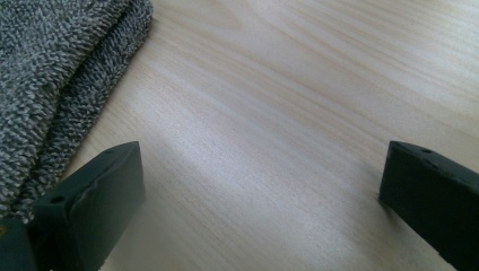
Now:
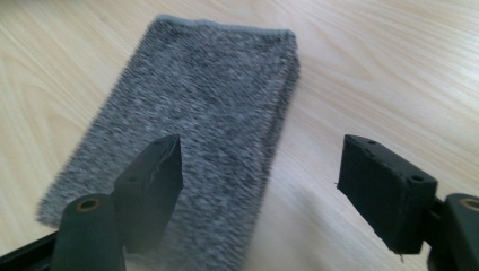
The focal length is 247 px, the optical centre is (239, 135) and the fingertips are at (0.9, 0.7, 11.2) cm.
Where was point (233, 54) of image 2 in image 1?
out of view
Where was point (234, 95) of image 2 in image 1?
[30, 38]
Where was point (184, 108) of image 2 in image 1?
out of view
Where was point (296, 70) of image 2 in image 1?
[143, 17]
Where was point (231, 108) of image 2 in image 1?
[21, 55]
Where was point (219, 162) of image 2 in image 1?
out of view
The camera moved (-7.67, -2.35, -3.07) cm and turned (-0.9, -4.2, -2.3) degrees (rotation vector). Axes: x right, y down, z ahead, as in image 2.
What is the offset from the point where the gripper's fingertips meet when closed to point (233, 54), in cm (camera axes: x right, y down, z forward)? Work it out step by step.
In image 1: out of view, so can't triangulate
Depth: about 15.3 cm
Right of the camera = (x - centre x) * depth / focal length = (233 - 239) * 15.3 / 247 = -0.4 cm
Down from the camera = (y - centre y) * depth / focal length = (54 - 135) * 15.3 / 247 = -5.0 cm
From the fingertips = (right, down, depth) - fingertips = (-0.4, -5.0, 15.3) - (0.9, 0.7, 11.2) = (-1.3, -5.7, 4.1) cm
Would closing now pinch that exact spot? no
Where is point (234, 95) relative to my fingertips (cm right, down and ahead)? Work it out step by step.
In image 1: (30, 38)
Lens distortion: small
With the camera's turn undone = (30, 38) rotated by (0.9, 4.2, 2.3) degrees = (62, 31)
Parallax in x = 62 - 234 = -172 px
Pixels from centre = 62 - 239 = -177 px
Depth = (focal length * move right - pixels from centre * move ahead) / parallax = (247 * (-7.67) - (-177) * (-3.07)) / (-172) = (-1894.49 - 543.39) / (-172) = -2437.88 / (-172) = 14.2 cm
Right of the camera = (x - centre x) * depth / focal length = (234 - 239) * 14.2 / 247 = -0.3 cm
Down from the camera = (y - centre y) * depth / focal length = (95 - 135) * 14.2 / 247 = -2.3 cm
From the fingertips = (right, down, depth) - fingertips = (-0.3, -2.3, 14.2) - (0.9, 0.7, 11.2) = (-1.2, -3.0, 3.0) cm
Would closing now pinch that exact spot? no
